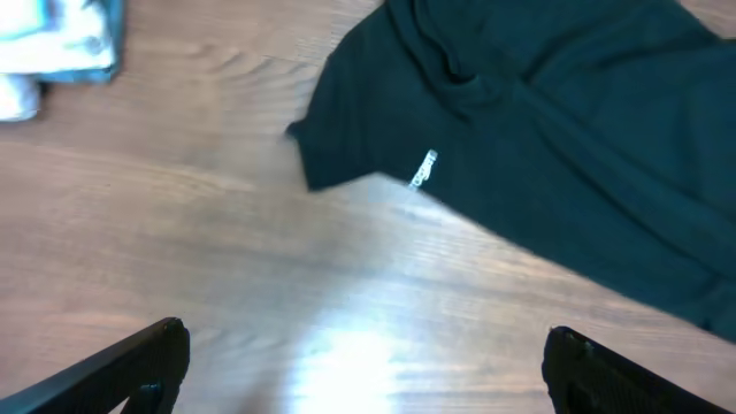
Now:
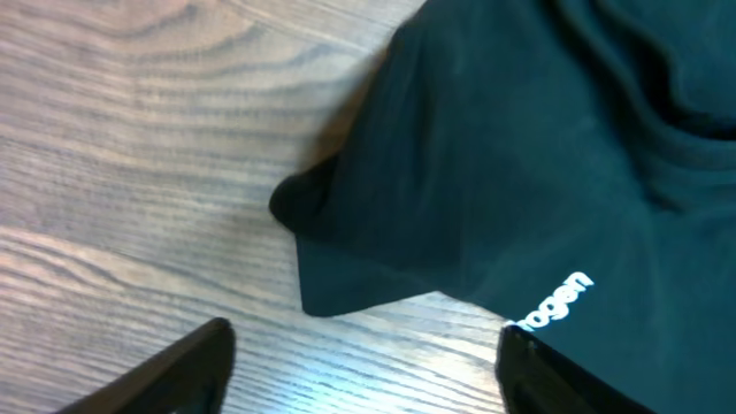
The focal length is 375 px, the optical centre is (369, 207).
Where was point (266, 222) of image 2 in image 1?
[286, 152]
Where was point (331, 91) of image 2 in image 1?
[310, 84]
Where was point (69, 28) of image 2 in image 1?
[185, 72]
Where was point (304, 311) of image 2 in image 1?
[308, 189]
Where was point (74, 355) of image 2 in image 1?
[206, 226]
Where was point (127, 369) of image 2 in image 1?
[231, 230]
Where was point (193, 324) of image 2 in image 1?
[259, 205]
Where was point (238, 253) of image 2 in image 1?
[276, 168]
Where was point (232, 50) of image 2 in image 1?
[260, 71]
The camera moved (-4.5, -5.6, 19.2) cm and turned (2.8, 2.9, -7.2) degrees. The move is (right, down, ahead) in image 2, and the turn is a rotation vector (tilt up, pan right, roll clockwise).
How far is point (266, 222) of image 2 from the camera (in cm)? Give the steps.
In image 1: (286, 152)
Lens distortion: small
Corrected for the turn = (286, 152) rotated by (-2.8, -2.9, 7.2) degrees = (273, 159)
Disparity in y = 159 - 222 = -63 px
Pixels from centre = 159 - 207 = -48 px
Depth = (focal length * move down - pixels from centre * move ahead) / disparity = (375 * (-5.6) - (-48) * 19.2) / (-63) = (-2100 - (-921.6)) / (-63) = -1178.4 / (-63) = 18.7 cm
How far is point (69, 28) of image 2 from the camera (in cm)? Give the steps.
In image 1: (185, 72)
Lens distortion: small
Corrected for the turn = (185, 72) rotated by (-2.8, -2.9, 7.2) degrees = (182, 66)
Disparity in x = 182 - 69 = 113 px
Pixels from centre = 182 - 369 = -187 px
Depth = (focal length * move right - pixels from centre * move ahead) / disparity = (375 * (-4.5) - (-187) * 19.2) / 113 = (-1687.5 - (-3590.4)) / 113 = 1902.9 / 113 = 16.8 cm
